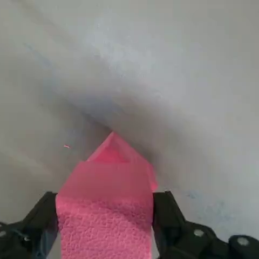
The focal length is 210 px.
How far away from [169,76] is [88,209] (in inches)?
6.54

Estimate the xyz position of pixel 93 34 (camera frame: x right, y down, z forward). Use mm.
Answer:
(-39, -102, 221)

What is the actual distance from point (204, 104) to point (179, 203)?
0.124 m

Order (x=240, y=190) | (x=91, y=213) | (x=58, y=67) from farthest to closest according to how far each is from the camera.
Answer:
1. (x=240, y=190)
2. (x=58, y=67)
3. (x=91, y=213)

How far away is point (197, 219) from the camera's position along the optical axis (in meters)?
0.264

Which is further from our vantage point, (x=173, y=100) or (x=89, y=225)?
(x=173, y=100)

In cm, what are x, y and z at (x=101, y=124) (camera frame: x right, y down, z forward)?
(-3.2, -0.5, 24.0)

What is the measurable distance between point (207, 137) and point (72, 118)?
0.516 ft

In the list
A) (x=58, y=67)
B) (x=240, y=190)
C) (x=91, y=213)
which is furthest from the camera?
(x=240, y=190)

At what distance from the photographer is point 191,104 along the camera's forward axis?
0.777ft

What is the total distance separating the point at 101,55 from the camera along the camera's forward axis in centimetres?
22.6

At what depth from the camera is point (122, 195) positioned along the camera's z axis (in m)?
0.125

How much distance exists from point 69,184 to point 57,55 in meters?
0.152

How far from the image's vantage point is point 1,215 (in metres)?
0.261

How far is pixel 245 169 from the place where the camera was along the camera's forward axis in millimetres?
252

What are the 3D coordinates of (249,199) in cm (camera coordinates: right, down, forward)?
(14.8, 8.6, 26.0)

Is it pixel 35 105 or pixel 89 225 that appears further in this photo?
pixel 35 105

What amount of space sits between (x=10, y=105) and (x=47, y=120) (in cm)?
4.6

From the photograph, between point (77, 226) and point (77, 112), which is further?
point (77, 112)

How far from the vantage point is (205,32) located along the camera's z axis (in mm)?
222

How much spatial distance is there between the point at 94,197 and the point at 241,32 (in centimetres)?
22.3

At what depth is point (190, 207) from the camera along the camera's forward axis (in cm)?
26.1

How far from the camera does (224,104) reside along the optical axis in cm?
23.7
